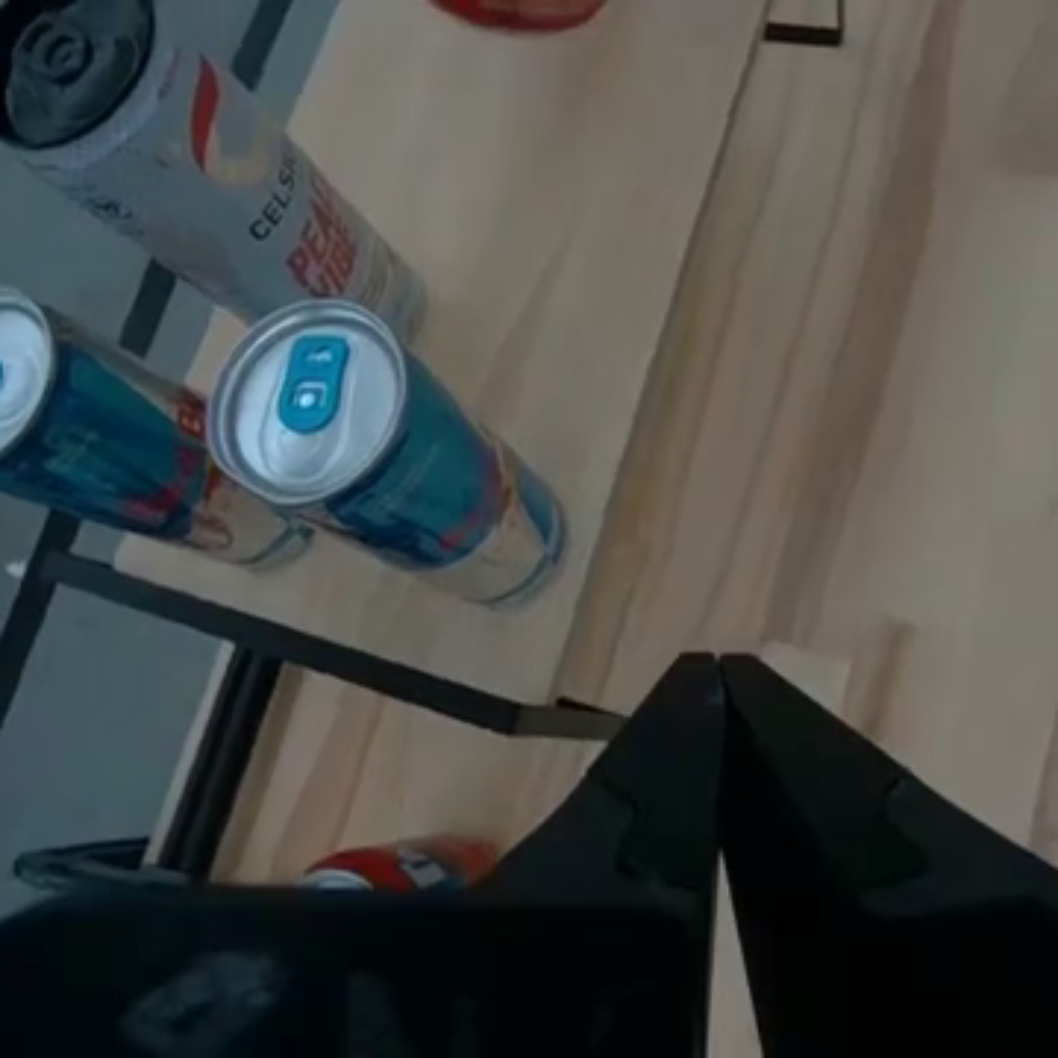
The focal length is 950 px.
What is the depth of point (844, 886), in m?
0.060
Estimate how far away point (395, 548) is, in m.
0.252
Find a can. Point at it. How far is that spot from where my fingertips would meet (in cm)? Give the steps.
Where the fingertips would meet: at (726, 704), depth: about 11.0 cm
Can: at (27, 409), depth: about 24.5 cm
Ahead = object depth - fingertip depth = 24.5 - 11.0 = 13.5 cm
Right of the fingertips: about -16.9 cm
Down from the fingertips: about -5.2 cm
Distance = sqrt(ahead^2 + right^2 + down^2) = sqrt(13.5^2 + (-16.9)^2 + (-5.2)^2) = 22.2 cm
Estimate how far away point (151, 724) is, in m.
1.478
